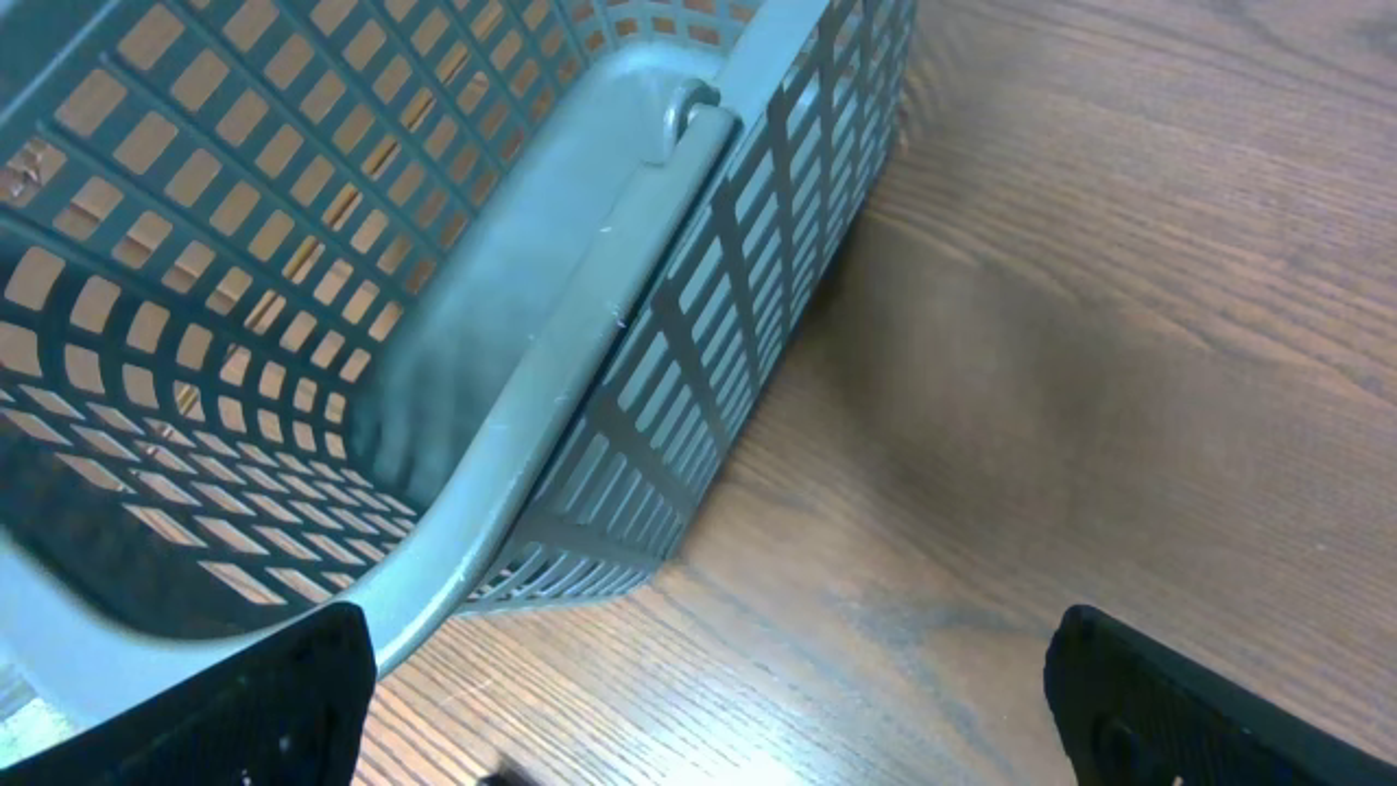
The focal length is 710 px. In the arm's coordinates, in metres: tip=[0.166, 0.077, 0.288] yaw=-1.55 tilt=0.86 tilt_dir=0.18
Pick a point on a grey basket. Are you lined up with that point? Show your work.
Grey basket: pixel (420, 236)
Where the gripper would land if it went straight down: (804, 677)
Gap right in the image ≈ -0.224 m
Gap up in the image ≈ 0.254 m
Image right, in the arm's axes = (cos(yaw), sin(yaw)) = (cos(-1.55), sin(-1.55)) = (0.021, -1.000)
Image up, in the arm's axes = (-sin(yaw), cos(yaw)) = (1.000, 0.021)
Move = gap right · image right + gap up · image up = -0.224 · (0.021, -1.000) + 0.254 · (1.000, 0.021) = (0.249, 0.229) m
Target = tip + move = (0.166, 0.077) + (0.249, 0.229) = (0.415, 0.306) m
Distance to move = √(0.249² + 0.229²) = 0.338 m
Lined up (within 0.02 m)? 0.338 ≥ 0.02, so no
